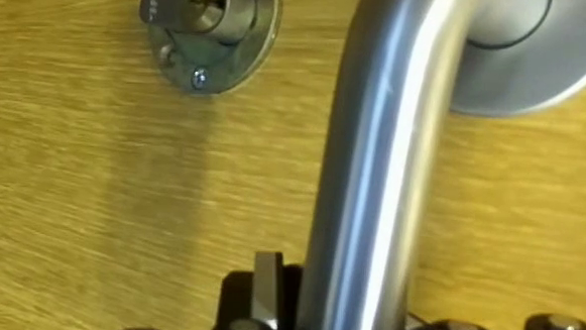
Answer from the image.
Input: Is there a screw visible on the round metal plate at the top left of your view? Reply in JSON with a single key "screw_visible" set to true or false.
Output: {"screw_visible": true}
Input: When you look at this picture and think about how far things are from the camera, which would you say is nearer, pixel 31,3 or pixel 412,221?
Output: pixel 412,221
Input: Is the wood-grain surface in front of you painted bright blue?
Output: No, it's a yellowish-brown wood colour.
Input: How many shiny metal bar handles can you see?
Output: One
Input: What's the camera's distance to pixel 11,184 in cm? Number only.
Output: 25.8
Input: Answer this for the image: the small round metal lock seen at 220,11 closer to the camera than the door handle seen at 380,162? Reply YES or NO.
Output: NO
